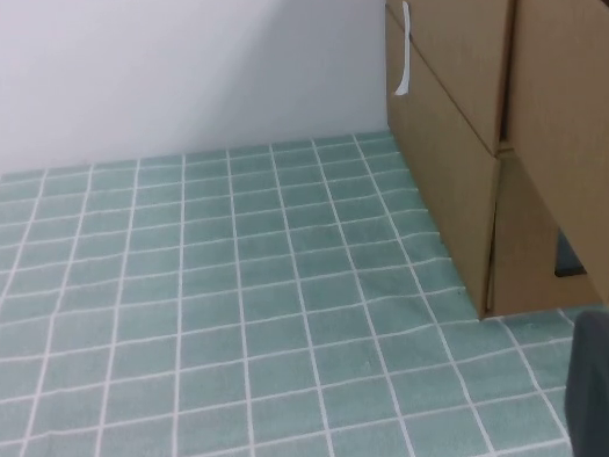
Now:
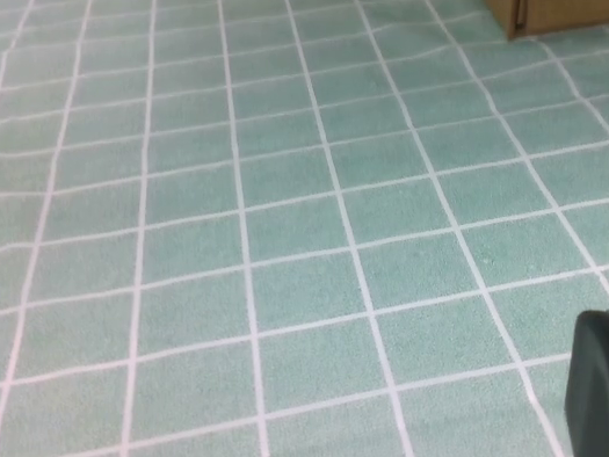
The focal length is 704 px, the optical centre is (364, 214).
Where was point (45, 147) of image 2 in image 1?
[90, 425]
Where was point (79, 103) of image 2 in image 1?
[117, 375]
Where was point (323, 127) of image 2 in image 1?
[325, 410]
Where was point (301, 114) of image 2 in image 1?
[306, 394]
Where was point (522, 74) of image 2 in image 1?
[491, 360]
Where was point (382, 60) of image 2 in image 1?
[375, 336]
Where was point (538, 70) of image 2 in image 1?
[504, 355]
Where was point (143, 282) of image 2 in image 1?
out of view
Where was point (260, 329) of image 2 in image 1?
out of view
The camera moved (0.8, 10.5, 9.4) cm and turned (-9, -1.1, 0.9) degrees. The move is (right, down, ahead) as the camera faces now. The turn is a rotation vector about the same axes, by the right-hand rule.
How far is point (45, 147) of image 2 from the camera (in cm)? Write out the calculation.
In image 1: (90, 425)
Lens distortion: small
With the camera's turn undone = (90, 425) rotated by (9, 1.1, -0.9) degrees = (117, 312)
Parallax in y = 312 − 147 = 165 px
Pixels from centre = 312 − 214 = 98 px
Depth = (focal length × move down − pixels from centre × move ahead) / parallax = (704 × 10.5 − 98 × 9.4) / 165 = (7392 − 921.2) / 165 = 6470.8 / 165 = 39.2 cm
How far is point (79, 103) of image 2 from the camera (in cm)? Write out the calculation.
In image 1: (117, 375)
Lens distortion: small
With the camera's turn undone = (117, 375) rotated by (9, 1.1, -0.9) degrees = (139, 265)
Parallax in y = 265 − 103 = 162 px
Pixels from centre = 265 − 214 = 51 px
Depth = (focal length × move down − pixels from centre × move ahead) / parallax = (704 × 10.5 − 51 × 9.4) / 162 = (7392 − 479.4) / 162 = 6912.6 / 162 = 42.7 cm
